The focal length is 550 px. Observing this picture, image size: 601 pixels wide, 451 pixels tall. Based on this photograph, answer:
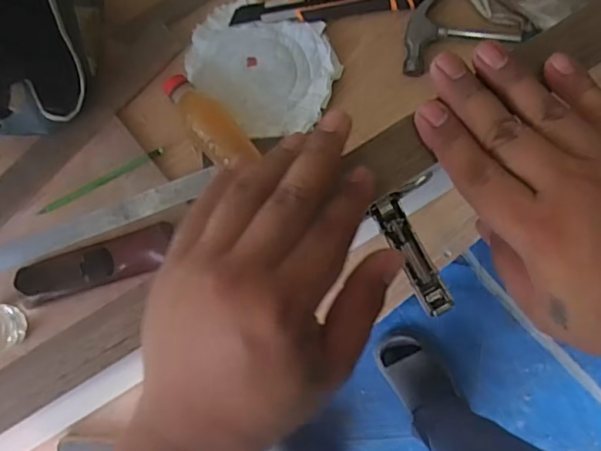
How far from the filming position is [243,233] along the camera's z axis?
9.43 inches

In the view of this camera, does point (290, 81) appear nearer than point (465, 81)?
No

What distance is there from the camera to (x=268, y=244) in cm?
23.4

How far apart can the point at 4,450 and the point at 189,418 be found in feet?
1.820

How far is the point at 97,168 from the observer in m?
0.665

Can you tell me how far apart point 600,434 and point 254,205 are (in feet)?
3.848

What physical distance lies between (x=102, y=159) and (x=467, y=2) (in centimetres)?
45.7

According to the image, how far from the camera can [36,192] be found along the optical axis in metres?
0.669

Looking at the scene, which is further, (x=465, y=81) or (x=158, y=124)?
(x=158, y=124)

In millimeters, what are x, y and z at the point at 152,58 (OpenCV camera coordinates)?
(-172, -195, 653)

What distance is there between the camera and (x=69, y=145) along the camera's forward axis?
0.666 meters

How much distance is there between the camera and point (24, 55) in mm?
588

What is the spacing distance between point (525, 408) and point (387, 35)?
89.2 centimetres

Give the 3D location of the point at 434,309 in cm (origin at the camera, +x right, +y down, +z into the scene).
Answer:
(7.3, 4.6, 29.9)

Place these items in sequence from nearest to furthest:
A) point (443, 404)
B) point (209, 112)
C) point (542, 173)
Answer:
point (542, 173) < point (209, 112) < point (443, 404)

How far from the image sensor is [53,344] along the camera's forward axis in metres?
0.293

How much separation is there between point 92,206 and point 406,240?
1.556 feet

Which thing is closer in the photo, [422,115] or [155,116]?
[422,115]

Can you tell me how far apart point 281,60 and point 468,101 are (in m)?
0.410

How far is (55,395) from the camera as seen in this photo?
290mm

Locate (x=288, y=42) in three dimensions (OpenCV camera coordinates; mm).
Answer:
(-13, -209, 635)

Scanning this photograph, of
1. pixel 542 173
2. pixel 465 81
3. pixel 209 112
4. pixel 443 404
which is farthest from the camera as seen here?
pixel 443 404

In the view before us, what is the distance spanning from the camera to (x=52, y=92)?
0.619 metres
